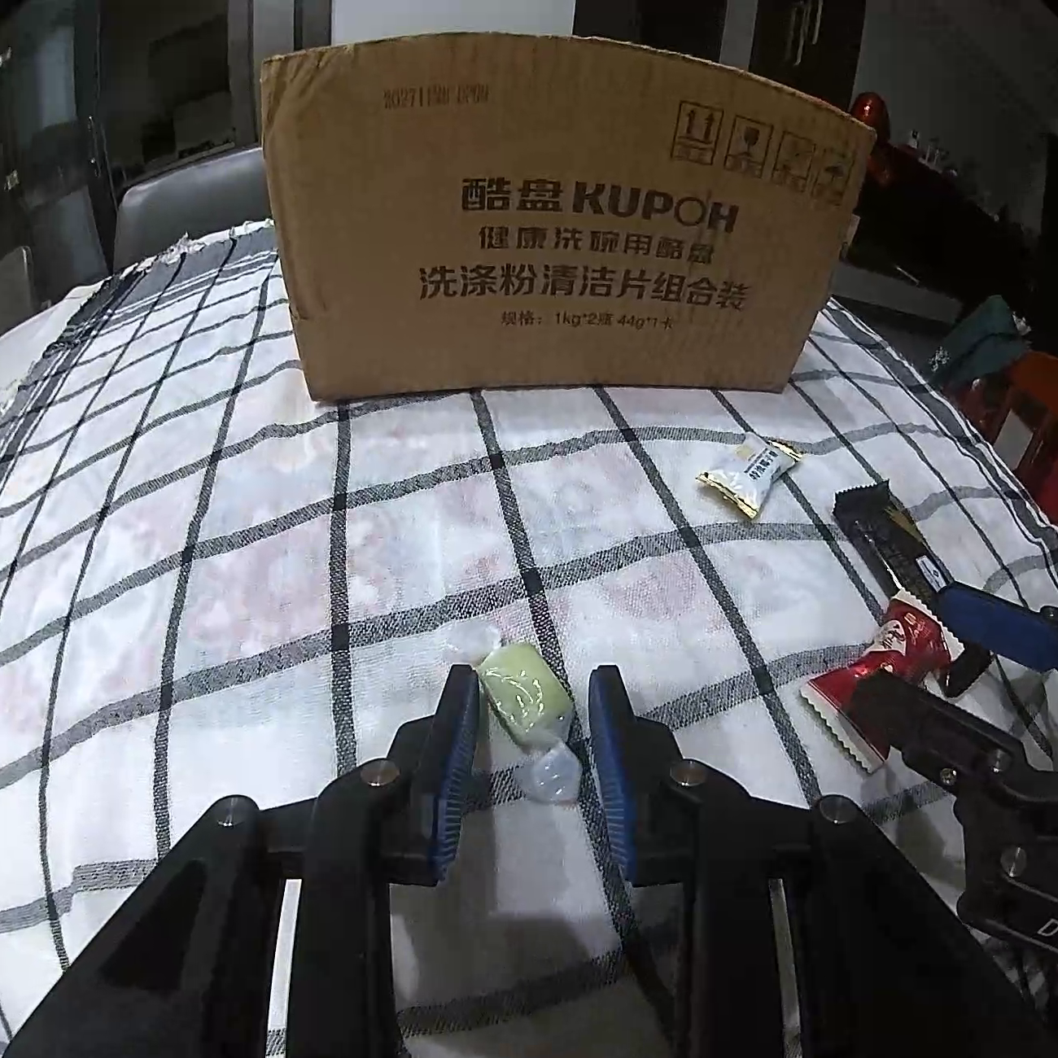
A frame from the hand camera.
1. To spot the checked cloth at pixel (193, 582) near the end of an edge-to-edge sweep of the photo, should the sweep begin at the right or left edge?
right
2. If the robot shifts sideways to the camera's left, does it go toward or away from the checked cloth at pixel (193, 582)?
toward
